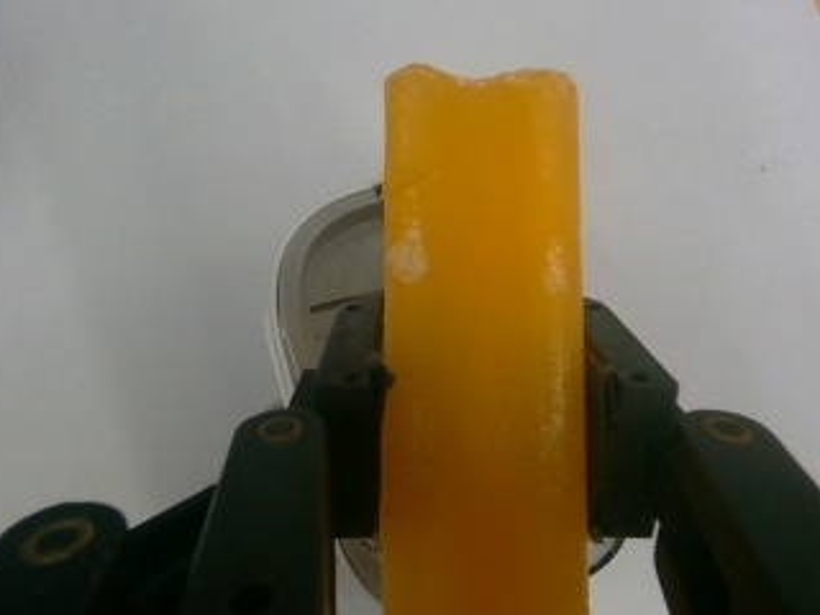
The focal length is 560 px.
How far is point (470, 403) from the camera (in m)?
0.083
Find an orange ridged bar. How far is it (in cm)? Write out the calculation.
Location: (485, 524)
Endpoints: (385, 340), (582, 340)
Apparent size = 582 - 385 = 197 px
Real size: about 3.0 cm
Distance from the camera = focal length * real size / apparent size = 560 * 3.0 / 197 = 8.5 cm
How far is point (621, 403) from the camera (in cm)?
7.6
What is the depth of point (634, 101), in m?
0.225
